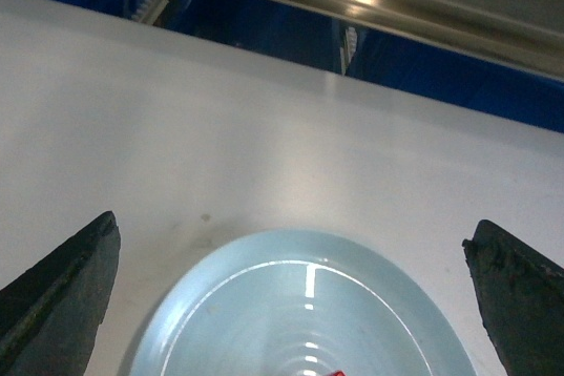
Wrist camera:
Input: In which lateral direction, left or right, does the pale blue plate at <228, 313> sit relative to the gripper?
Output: Left.
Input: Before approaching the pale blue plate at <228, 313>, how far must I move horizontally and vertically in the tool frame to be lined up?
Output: 26 millimetres left, 134 millimetres down.
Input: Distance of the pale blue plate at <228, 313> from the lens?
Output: 234 millimetres.
